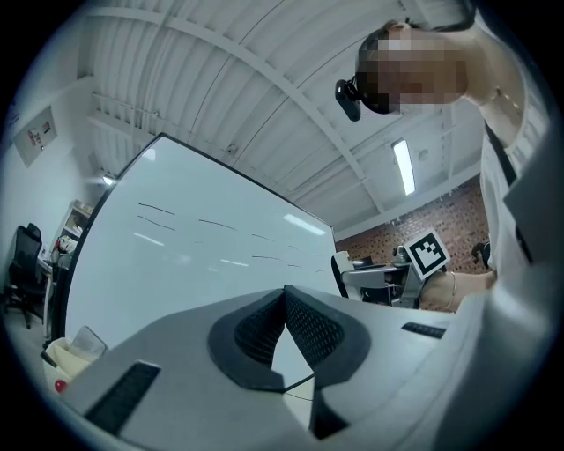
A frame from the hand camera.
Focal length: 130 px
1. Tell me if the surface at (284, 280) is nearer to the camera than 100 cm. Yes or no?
yes
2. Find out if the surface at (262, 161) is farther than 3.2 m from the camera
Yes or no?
no
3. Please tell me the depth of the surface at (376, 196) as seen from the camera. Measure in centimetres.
185.6 cm
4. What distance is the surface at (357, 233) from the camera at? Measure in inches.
86.0 in
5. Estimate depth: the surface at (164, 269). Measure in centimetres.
22.3 cm
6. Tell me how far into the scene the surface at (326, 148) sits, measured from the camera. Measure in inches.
50.2 in
